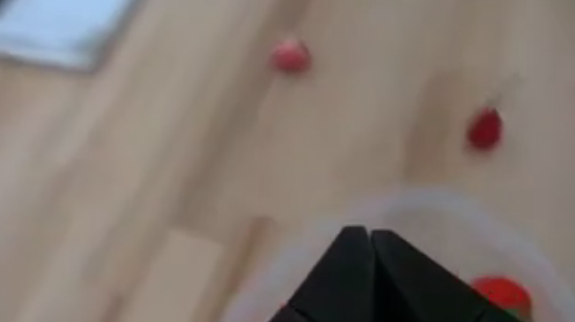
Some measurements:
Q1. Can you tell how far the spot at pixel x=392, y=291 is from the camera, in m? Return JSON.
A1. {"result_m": 0.083}

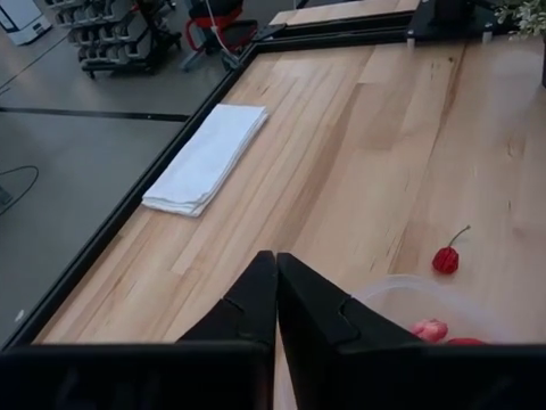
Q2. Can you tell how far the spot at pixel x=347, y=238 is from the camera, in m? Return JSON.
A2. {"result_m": 0.427}

